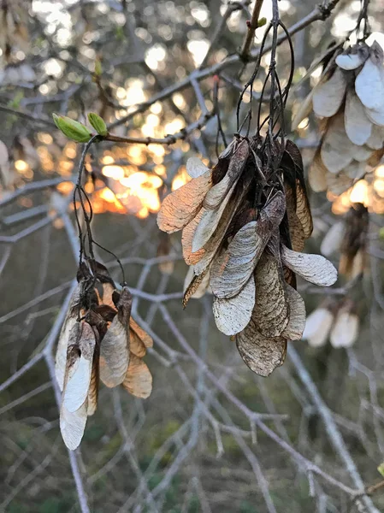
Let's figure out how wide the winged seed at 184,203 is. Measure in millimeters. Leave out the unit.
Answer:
10
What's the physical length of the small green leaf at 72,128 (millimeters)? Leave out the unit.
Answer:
16
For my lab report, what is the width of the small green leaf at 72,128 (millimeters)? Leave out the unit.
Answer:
7
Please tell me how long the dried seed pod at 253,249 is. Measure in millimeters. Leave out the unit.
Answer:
72
